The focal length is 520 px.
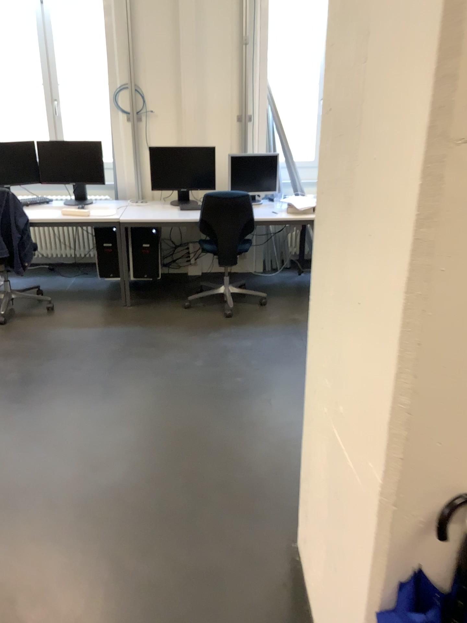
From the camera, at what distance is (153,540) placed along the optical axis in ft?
6.48

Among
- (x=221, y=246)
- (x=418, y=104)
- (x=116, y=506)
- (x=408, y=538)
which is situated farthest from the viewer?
(x=221, y=246)

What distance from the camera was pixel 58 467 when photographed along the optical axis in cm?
236

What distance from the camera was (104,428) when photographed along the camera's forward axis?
2.64 m

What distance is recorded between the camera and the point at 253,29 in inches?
175

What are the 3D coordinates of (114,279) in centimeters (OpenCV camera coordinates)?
(-102, -21, 452)

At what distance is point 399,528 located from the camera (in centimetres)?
105

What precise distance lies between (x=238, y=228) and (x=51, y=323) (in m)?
1.59

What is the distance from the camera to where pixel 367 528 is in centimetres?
108

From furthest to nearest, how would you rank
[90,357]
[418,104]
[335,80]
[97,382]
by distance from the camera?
[90,357] > [97,382] > [335,80] > [418,104]

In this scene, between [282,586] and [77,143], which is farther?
[77,143]

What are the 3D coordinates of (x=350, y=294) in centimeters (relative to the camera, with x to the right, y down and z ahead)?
(26, -2, 113)

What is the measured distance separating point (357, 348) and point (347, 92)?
21.6 inches

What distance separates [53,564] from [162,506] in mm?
461

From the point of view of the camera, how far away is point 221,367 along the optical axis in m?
3.28

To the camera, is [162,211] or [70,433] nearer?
[70,433]

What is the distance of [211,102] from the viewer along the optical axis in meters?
4.59

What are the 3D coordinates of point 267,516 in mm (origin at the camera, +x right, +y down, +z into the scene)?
(141, 846, 2094)

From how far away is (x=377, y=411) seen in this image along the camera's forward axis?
1.03m

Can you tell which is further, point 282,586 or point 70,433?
point 70,433

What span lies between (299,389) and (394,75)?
7.57 feet

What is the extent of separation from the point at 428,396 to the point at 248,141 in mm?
4114

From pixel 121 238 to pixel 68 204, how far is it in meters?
0.57
